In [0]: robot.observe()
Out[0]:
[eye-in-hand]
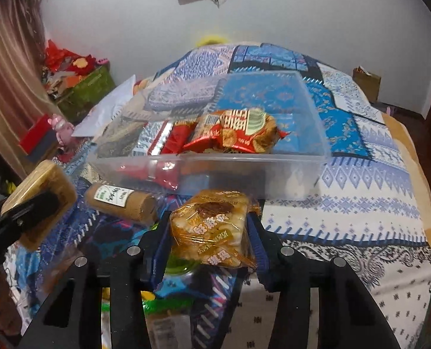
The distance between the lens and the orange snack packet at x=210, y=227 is 10 cm.
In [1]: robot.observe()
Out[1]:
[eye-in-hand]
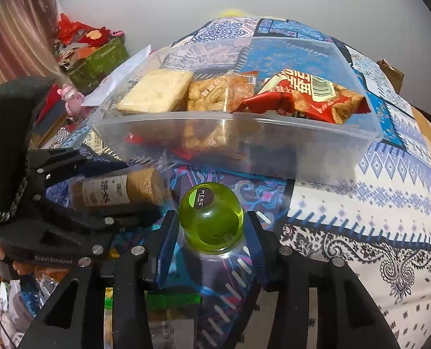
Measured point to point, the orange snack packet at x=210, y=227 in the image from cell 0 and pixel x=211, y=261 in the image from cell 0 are 2 cm apart.
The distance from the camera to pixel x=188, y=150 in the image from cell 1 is 16 cm.
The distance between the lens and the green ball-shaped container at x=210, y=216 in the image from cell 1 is 11 cm.
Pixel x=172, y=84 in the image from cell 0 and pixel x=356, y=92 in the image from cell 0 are 46 cm apart.
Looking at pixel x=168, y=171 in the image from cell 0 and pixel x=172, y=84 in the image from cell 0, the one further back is pixel x=172, y=84 in the image from cell 0.
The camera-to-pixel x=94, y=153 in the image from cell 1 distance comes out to 25 cm.
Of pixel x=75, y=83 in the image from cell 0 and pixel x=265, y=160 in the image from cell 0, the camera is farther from pixel x=75, y=83 in the image from cell 0.
